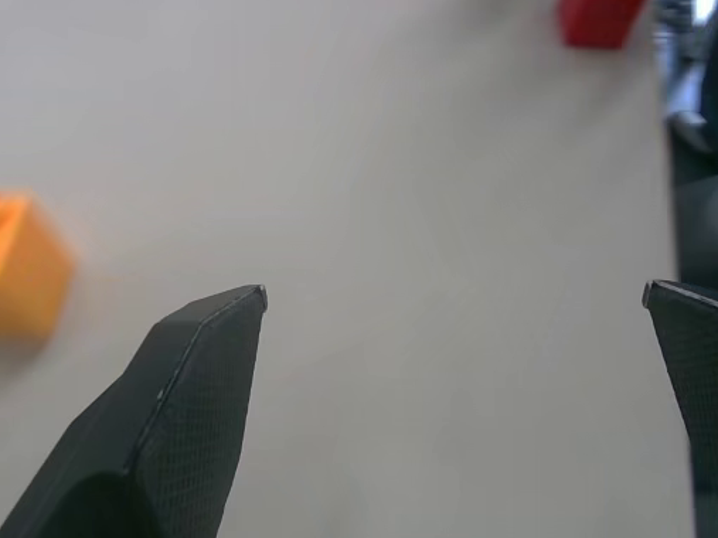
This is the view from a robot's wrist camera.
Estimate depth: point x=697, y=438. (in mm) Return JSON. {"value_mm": 84}
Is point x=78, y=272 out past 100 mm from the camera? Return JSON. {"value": true}
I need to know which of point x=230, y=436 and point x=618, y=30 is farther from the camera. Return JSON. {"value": "point x=618, y=30"}
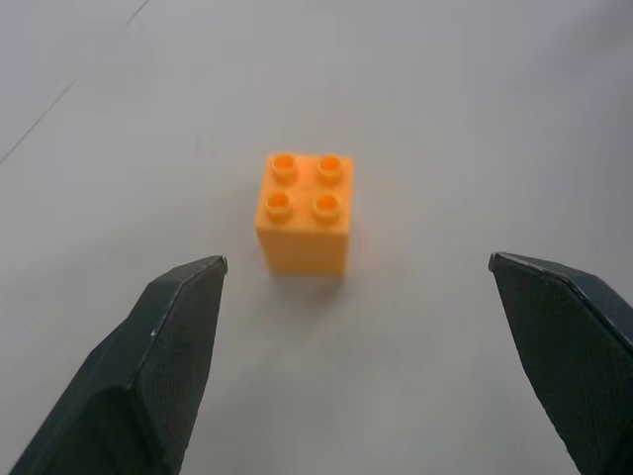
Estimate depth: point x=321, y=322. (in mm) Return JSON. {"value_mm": 143}
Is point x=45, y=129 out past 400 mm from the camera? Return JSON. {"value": false}
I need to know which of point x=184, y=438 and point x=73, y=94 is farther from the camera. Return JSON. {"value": "point x=73, y=94"}
